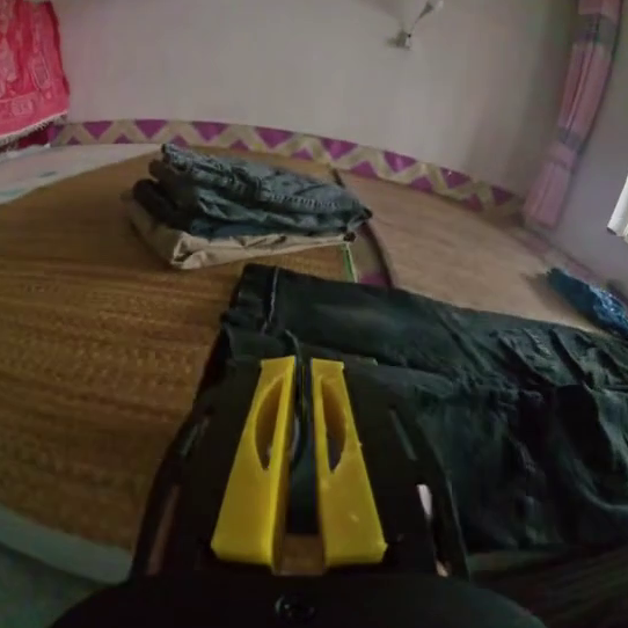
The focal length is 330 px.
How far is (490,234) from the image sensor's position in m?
1.62

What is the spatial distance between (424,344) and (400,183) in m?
2.21

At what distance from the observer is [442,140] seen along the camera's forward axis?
2245 millimetres

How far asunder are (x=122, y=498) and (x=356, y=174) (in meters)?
2.39

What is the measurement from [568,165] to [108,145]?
3.49m

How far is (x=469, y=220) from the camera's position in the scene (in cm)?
178.1

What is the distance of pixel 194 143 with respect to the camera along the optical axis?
215.3 cm

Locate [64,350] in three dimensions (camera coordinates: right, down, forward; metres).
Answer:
(-0.319, 0.037, 0.347)

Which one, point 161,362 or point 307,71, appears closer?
point 161,362

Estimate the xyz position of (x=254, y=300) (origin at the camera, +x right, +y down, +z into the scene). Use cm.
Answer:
(-9.0, -2.1, 49.5)

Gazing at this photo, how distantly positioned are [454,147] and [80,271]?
2.61 meters

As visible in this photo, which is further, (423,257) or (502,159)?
(502,159)

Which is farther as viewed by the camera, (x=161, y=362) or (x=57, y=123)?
(x=57, y=123)

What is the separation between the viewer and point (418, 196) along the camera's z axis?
2.02m

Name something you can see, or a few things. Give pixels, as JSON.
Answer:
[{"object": "woven mat", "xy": [14, 348]}]

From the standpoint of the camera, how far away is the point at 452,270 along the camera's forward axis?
0.92m

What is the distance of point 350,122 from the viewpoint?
2169 millimetres

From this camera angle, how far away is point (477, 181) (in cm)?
239.7
